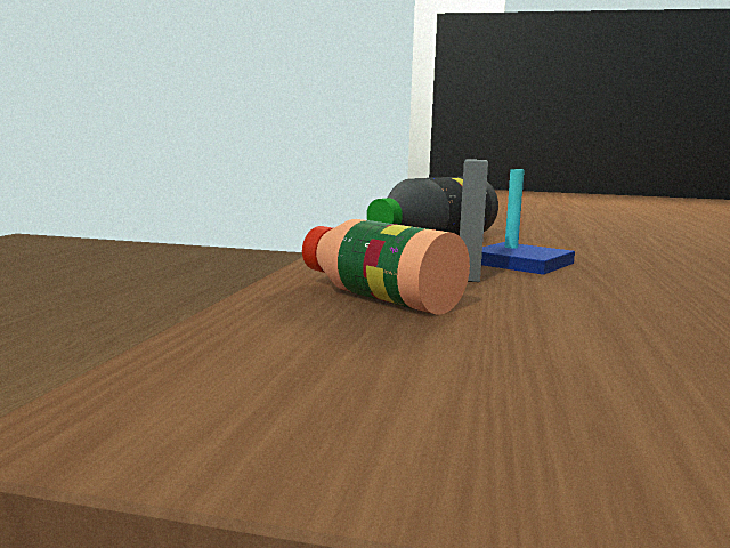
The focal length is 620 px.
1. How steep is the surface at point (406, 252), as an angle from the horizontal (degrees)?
roughly 58°
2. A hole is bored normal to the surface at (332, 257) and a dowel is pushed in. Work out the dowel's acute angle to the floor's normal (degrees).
roughly 85°
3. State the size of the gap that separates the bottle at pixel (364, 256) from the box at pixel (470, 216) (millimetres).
roughly 55 mm
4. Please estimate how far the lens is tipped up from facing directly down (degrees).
roughly 78°
